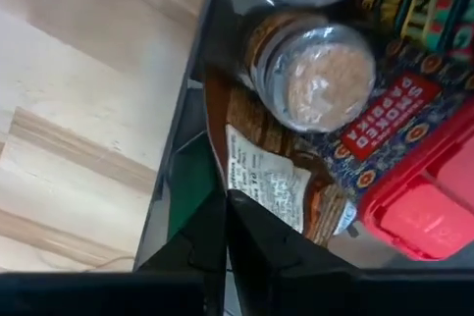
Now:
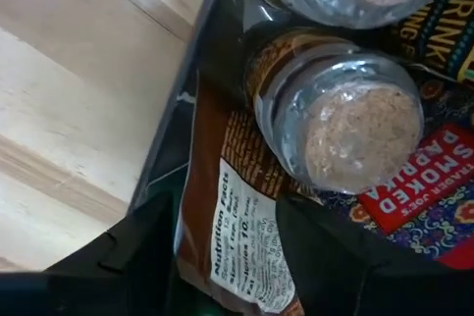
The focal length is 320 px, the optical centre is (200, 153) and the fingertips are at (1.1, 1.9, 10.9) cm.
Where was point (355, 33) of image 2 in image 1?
[324, 9]
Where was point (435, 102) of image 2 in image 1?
[396, 57]
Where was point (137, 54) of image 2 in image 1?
[154, 44]
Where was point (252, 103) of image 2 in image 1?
[249, 72]
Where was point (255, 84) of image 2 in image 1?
[250, 58]
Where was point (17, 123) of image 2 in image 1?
[63, 110]
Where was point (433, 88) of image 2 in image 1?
[394, 47]
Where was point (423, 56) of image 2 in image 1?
[379, 21]
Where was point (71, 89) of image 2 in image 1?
[103, 78]
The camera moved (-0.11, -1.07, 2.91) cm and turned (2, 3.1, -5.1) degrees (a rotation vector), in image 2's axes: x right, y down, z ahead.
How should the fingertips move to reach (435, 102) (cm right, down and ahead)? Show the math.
Match in image 1: (396, 57)
Lens distortion: small
With the camera's turn undone = (396, 57) rotated by (-2, -3.1, 5.1) degrees = (378, 88)
Disparity in x = 378 - 435 = -57 px
Pixels from centre = 378 - 200 = 178 px
Depth = (focal length · move right - pixels from centre · move ahead) / disparity = (320 · (-0.11) - 178 · 2.91) / (-57) = (-35.2 - 517.98) / (-57) = -553.18 / (-57) = 9.7 cm
Right of the camera = (x - centre x) · depth / focal length = (435 - 200) · 9.7 / 320 = 7.1 cm
Down from the camera = (y - centre y) · depth / focal length = (102 - 153) · 9.7 / 320 = -1.5 cm
From the fingertips = (right, down, depth) - fingertips = (7.1, -1.5, 9.7) - (1.1, 1.9, 10.9) = (6.0, -3.4, -1.2) cm
Is that point where the fingertips would close? no
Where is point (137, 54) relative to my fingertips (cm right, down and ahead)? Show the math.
Match in image 1: (154, 44)
Lens distortion: small
With the camera's turn undone = (154, 44) rotated by (-2, -3.1, 5.1) degrees = (146, 51)
Disparity in x = 146 - 137 = 9 px, too small to triangulate
Estimated depth ≈ 12.7 cm
Right of the camera = (x - centre x) · depth / focal length = (137 - 200) · 12.7 / 320 = -2.5 cm
Down from the camera = (y - centre y) · depth / focal length = (54 - 153) · 12.7 / 320 = -3.9 cm
From the fingertips = (right, down, depth) - fingertips = (-2.5, -3.9, 12.7) - (1.1, 1.9, 10.9) = (-3.6, -5.8, 1.8) cm
Is that point where the fingertips would close? no
